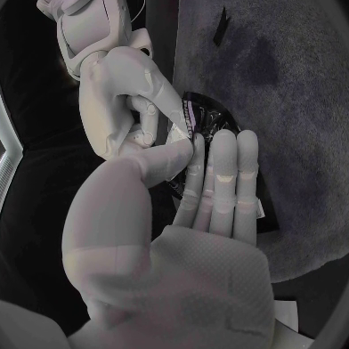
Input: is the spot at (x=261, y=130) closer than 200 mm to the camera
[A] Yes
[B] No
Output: [A]
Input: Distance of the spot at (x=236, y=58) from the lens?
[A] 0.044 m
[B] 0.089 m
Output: [B]
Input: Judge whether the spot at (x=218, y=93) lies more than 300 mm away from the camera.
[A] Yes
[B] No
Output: [B]
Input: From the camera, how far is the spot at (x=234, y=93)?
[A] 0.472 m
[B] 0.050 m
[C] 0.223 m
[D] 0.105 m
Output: [D]
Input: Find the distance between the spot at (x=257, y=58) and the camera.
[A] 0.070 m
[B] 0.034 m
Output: [A]
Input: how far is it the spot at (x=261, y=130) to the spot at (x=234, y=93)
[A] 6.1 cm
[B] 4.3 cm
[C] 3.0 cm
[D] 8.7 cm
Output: [B]
